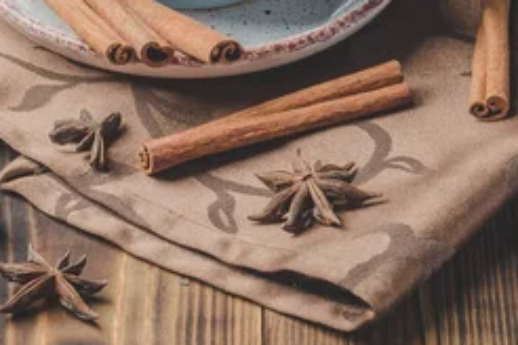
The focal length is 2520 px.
Report the depth value at the star anise on table @ [310, 194].
=> 712 mm
The spot at pixel [175, 312] is how far from the star anise on table @ [310, 194]?
=> 52 mm
So how far is the spot at pixel [167, 120] from the cinnamon stick on table @ [266, 127]?
=> 31 mm
